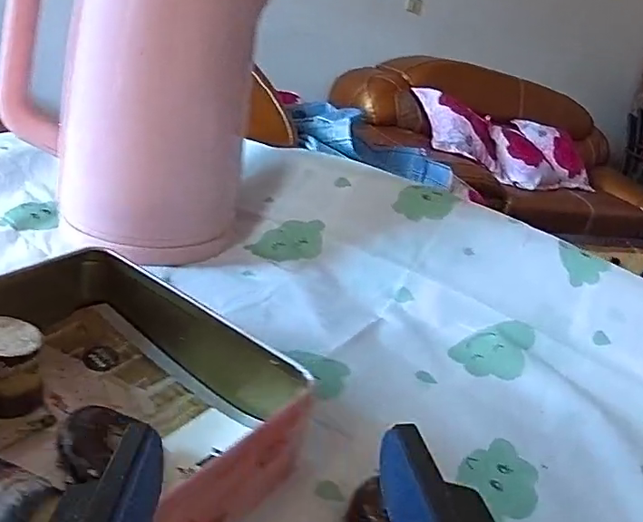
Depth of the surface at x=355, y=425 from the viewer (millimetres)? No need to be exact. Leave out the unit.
266
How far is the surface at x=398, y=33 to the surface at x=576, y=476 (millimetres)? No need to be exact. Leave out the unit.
2856
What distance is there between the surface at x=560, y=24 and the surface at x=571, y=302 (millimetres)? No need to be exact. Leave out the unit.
3576
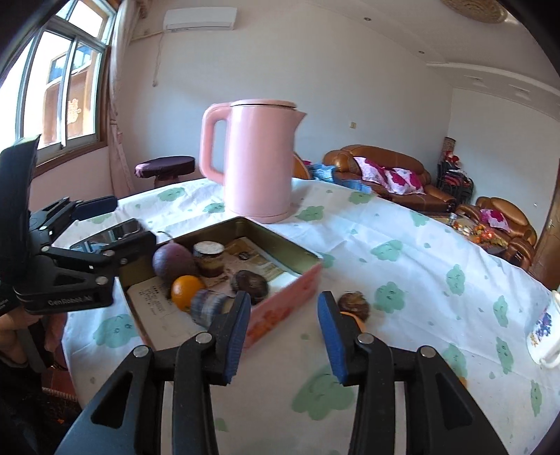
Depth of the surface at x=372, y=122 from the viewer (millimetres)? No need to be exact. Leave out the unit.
2664
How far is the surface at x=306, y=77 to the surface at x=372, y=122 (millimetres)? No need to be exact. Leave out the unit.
1181
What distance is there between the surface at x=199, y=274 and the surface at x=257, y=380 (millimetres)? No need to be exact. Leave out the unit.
154
